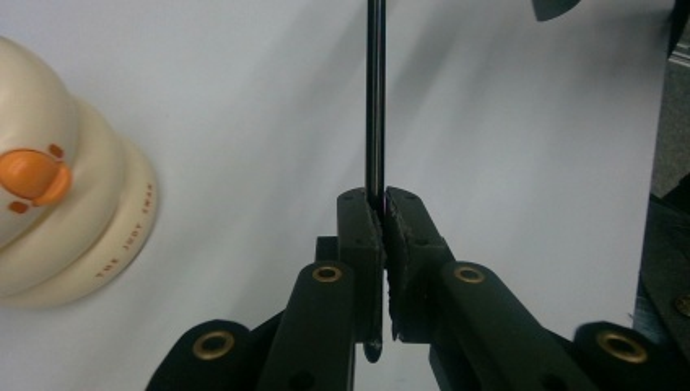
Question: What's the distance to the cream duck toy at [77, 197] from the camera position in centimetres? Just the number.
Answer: 14.5

